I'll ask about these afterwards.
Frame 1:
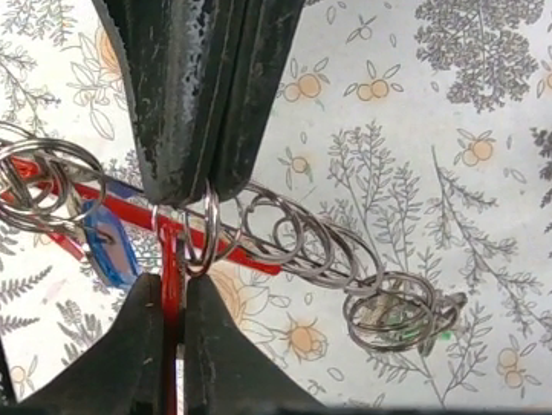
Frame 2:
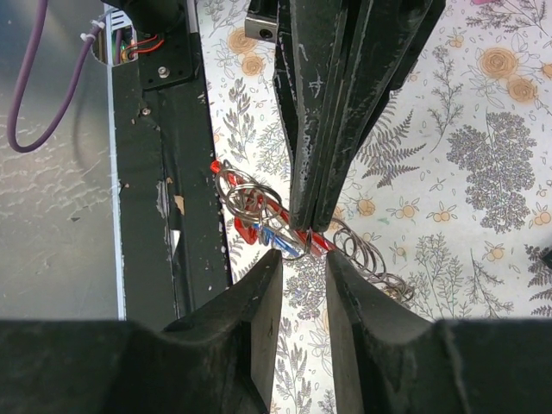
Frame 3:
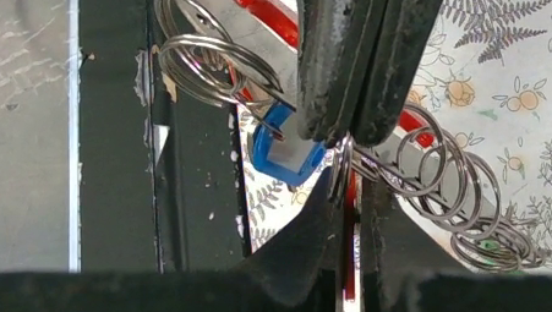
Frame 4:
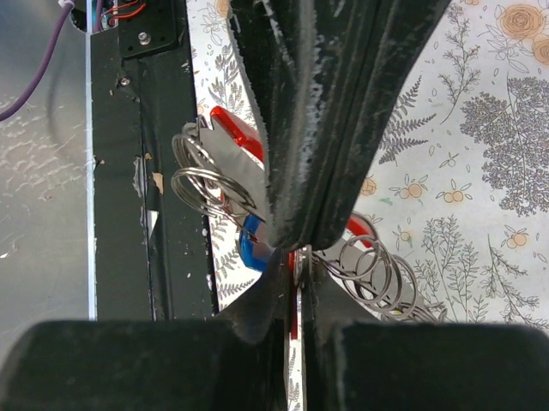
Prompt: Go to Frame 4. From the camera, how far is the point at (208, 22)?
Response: about 43 centimetres

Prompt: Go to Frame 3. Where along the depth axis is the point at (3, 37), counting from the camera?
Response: about 46 centimetres

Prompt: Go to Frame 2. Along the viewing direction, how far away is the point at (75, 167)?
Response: about 48 centimetres

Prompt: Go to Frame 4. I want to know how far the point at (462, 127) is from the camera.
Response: about 33 centimetres

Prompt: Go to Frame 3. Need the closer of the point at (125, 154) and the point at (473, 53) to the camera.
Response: the point at (473, 53)

